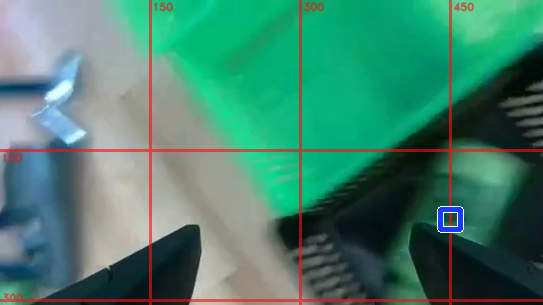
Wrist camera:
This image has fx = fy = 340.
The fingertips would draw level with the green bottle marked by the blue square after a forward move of 6.1cm.
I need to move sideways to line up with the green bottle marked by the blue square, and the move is 7.6cm right.
